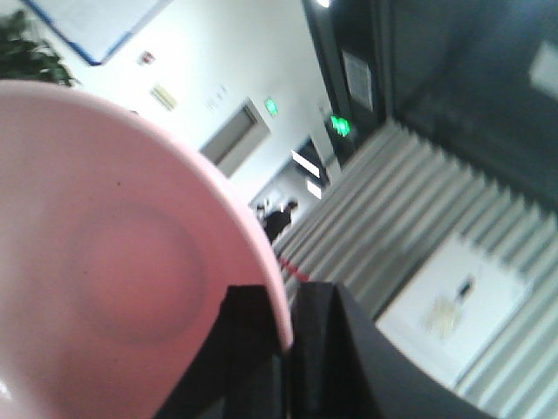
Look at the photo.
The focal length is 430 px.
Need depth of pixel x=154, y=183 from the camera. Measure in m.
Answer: ~0.143 metres
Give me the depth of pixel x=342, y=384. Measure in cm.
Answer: ~8.4 centimetres
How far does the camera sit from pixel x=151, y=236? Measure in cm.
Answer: ~16.0 centimetres
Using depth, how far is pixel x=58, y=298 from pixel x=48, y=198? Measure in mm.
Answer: ~39 millimetres
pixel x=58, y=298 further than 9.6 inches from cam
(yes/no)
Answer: No
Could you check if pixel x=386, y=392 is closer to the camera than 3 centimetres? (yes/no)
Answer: No
